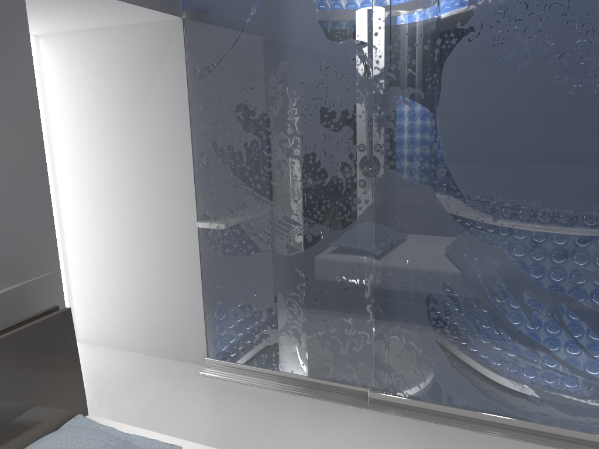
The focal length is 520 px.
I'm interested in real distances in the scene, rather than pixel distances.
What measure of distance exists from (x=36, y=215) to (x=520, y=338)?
2097mm

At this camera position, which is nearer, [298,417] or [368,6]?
[368,6]

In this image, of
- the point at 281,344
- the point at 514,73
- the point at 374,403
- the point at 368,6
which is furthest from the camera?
the point at 281,344

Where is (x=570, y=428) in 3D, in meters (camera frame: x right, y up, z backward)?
(1.21, -0.91, -2.32)

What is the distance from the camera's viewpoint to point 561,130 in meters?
2.09

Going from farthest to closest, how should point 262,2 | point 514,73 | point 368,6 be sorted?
point 262,2, point 368,6, point 514,73

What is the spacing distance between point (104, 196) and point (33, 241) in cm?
126

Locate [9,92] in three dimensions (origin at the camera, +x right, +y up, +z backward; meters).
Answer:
(-1.04, 0.47, -1.86)

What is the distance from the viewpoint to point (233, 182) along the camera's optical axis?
9.14 feet

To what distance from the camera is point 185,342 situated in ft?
10.4

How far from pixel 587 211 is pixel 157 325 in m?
2.45

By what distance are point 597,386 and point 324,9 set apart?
206cm

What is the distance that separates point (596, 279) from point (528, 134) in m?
0.67

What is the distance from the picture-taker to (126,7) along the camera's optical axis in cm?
243

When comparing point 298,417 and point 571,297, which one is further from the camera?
point 298,417

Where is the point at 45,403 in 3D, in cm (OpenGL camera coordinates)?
(-88, -62, -179)

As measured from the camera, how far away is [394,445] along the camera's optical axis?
2.36 meters

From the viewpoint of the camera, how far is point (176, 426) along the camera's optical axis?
2554 millimetres

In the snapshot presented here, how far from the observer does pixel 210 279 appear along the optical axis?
2979 mm

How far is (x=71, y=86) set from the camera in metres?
3.13

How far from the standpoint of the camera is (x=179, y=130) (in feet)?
9.46

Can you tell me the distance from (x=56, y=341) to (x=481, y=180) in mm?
1805

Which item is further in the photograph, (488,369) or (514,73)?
(488,369)
